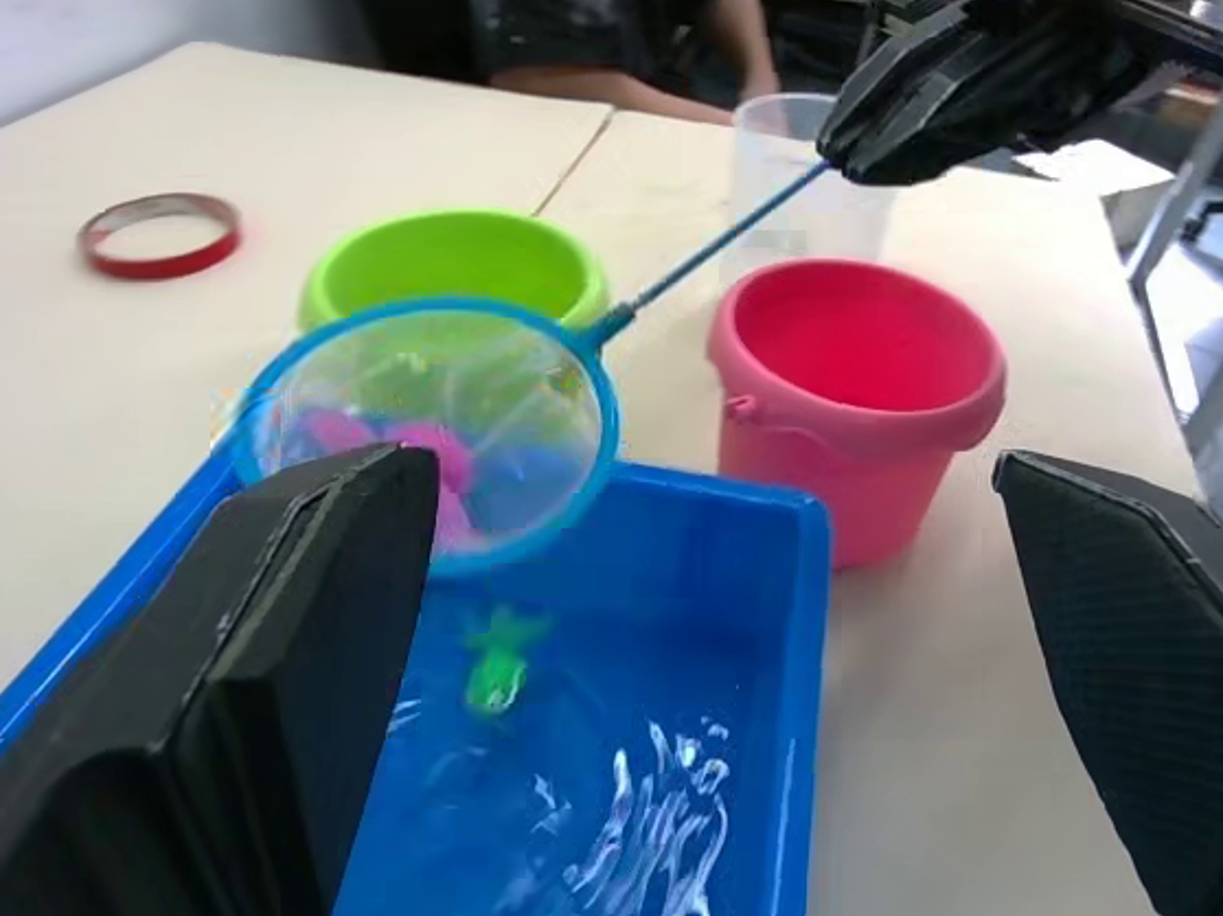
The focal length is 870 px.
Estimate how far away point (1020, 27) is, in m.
0.229
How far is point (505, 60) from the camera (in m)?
0.862
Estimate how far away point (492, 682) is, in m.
0.275
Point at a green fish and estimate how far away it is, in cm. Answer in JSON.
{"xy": [498, 673], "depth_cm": 27.7}
